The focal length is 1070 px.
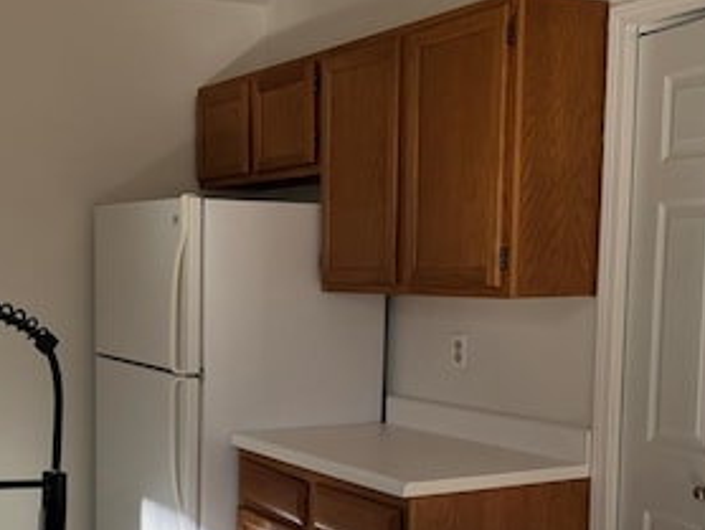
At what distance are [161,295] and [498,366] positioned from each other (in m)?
1.10

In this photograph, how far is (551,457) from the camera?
3.07m

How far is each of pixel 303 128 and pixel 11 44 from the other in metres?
1.15

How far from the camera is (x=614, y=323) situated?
2935 mm

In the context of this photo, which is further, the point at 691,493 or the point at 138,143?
the point at 138,143

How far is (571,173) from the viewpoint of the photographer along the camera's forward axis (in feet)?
9.69

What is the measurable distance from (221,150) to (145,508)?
1.39m

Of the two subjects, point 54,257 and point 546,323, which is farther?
point 54,257

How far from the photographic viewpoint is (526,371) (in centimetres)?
323

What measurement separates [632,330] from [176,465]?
1.49 m

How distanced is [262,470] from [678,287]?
1361 mm

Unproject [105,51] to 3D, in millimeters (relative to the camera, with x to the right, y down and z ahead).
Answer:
(-945, -805, 4097)

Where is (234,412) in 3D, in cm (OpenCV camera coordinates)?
(-38, 48, 342)

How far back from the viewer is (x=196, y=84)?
169 inches

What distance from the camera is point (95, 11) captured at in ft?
13.4

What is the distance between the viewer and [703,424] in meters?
2.68

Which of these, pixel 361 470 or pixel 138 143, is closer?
pixel 361 470

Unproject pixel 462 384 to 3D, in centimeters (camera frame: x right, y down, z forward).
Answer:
(35, 39, 345)

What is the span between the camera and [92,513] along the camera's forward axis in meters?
4.03

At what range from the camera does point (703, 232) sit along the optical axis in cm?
271

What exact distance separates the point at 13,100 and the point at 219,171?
0.80 meters
